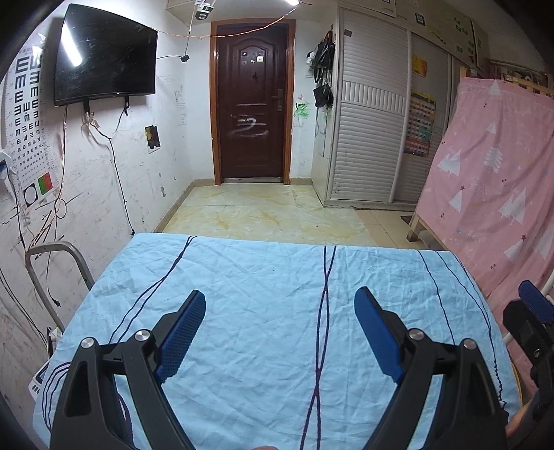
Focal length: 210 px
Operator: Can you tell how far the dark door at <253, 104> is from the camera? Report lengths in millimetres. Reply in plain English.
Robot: The dark door at <253, 104> sits 2013 millimetres from the camera.
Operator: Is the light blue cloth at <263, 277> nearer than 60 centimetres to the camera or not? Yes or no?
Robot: Yes
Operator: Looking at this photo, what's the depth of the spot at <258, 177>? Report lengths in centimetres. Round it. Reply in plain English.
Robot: From the lens, the spot at <258, 177> is about 250 centimetres away.
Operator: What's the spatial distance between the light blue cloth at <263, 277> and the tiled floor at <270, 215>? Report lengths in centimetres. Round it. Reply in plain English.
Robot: The estimated distance from the tiled floor at <270, 215> to the light blue cloth at <263, 277> is 165 centimetres.
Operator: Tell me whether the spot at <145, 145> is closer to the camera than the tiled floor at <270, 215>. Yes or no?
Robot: Yes
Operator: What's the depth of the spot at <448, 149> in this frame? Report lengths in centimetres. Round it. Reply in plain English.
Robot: The spot at <448, 149> has a depth from the camera of 109 centimetres.
